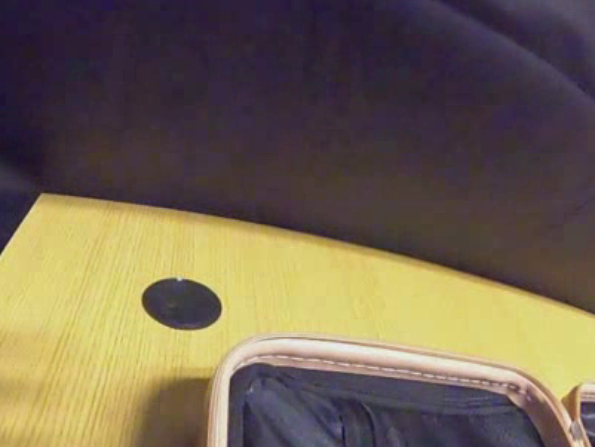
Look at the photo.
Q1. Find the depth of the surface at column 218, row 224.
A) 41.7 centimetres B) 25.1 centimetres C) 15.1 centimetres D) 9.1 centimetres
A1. A) 41.7 centimetres

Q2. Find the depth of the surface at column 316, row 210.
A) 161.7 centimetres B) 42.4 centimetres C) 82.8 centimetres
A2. B) 42.4 centimetres

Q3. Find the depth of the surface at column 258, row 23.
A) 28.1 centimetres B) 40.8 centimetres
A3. A) 28.1 centimetres

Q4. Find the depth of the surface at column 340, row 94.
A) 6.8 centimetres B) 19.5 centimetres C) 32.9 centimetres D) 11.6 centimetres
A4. C) 32.9 centimetres

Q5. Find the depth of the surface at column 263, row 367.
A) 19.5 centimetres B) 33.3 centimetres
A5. A) 19.5 centimetres

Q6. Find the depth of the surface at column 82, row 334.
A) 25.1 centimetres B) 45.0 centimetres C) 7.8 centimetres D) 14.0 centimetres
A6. A) 25.1 centimetres

